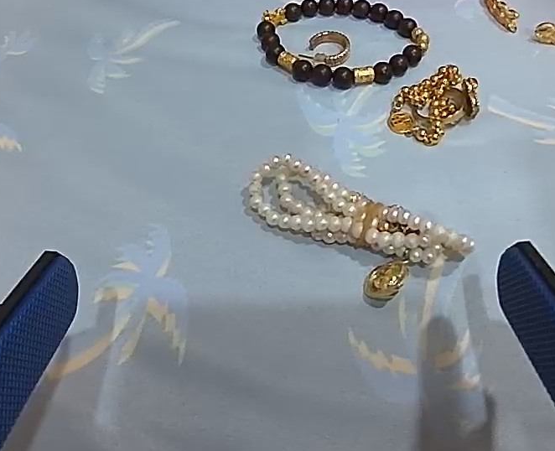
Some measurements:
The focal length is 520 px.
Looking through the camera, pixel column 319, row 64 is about 189 millimetres away.
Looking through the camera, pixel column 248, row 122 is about 185 millimetres away.
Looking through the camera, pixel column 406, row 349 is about 136 millimetres away.
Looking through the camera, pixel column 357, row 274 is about 149 millimetres away.
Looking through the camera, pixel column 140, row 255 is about 159 millimetres away.
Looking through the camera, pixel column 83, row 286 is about 155 millimetres away.
